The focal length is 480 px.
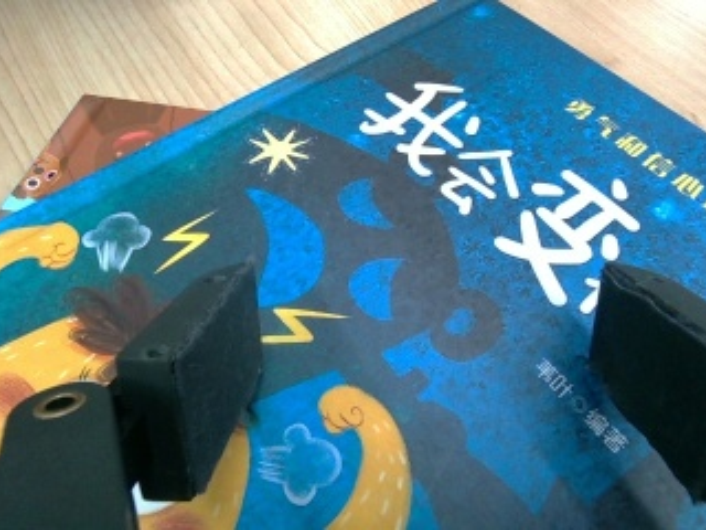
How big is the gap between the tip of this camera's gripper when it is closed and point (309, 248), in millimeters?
30

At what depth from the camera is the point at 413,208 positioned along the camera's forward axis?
0.402 feet

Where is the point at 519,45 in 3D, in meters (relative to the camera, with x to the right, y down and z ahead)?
(0.055, -0.072, 0.153)

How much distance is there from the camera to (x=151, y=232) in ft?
0.41

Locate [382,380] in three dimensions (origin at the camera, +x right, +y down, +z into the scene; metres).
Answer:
(0.006, 0.024, 0.101)

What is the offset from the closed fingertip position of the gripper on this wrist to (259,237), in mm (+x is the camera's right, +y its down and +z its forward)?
(-40, -13, 9)

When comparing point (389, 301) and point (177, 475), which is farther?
point (389, 301)

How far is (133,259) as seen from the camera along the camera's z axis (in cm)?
12.0

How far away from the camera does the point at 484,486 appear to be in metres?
0.09

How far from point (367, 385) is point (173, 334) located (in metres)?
0.05

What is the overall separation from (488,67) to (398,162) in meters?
0.05

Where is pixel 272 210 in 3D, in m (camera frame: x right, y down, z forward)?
(-0.020, -0.014, 0.125)

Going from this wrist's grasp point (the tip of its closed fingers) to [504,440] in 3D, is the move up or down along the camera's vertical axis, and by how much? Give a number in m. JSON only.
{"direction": "down", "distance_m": 0.028}

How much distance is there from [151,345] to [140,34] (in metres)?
0.19

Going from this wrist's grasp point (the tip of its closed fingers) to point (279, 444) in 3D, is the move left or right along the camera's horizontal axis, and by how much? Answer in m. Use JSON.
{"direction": "left", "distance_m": 0.031}

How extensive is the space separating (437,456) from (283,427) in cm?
3.1

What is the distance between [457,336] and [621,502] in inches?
1.72

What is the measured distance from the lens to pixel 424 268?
114mm

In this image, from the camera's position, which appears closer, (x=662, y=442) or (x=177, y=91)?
(x=662, y=442)

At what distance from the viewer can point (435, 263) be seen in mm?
114

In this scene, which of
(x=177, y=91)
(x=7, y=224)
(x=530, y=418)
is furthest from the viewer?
(x=177, y=91)

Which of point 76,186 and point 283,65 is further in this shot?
point 283,65

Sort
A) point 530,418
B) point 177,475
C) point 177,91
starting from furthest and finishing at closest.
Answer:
1. point 177,91
2. point 530,418
3. point 177,475

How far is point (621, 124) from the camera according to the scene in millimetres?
133

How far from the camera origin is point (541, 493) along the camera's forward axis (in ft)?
0.29

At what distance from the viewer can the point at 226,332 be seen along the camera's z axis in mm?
77

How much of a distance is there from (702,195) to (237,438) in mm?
129
